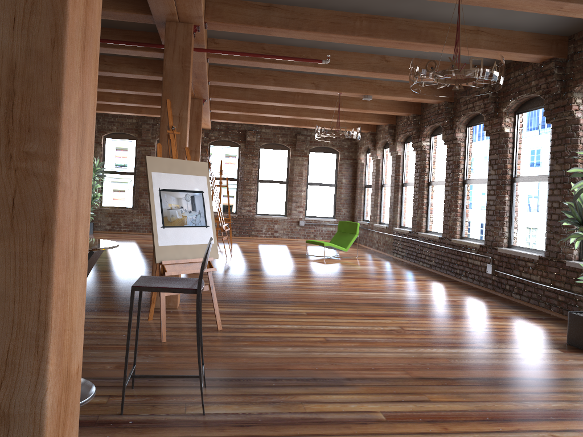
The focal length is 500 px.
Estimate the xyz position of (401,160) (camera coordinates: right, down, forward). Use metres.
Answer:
(2.58, -0.81, 11.81)

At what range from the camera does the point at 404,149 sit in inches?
464

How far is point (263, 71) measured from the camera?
849cm

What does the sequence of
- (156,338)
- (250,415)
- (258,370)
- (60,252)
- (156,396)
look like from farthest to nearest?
1. (156,338)
2. (258,370)
3. (156,396)
4. (250,415)
5. (60,252)

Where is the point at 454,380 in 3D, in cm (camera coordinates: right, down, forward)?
(118, 134, 365)

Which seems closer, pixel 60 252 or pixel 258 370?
pixel 60 252

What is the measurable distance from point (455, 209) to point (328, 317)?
4.44 meters

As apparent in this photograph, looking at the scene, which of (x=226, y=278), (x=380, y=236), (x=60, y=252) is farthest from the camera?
(x=380, y=236)

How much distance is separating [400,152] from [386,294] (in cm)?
556

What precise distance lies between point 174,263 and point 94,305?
155cm

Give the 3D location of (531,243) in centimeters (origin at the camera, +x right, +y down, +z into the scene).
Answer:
(330, 66, 694)

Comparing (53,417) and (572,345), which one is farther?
(572,345)

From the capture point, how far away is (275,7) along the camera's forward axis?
219 inches

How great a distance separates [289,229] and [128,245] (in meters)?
5.14

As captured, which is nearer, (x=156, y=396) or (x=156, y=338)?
(x=156, y=396)

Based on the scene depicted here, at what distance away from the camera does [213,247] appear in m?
4.78

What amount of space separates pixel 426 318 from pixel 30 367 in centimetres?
506

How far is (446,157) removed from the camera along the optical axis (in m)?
9.27

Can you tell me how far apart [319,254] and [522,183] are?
17.2ft

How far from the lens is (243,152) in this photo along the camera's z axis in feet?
48.2

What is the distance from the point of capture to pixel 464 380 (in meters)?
3.67

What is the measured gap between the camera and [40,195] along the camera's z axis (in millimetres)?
1070

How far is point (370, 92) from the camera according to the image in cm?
878
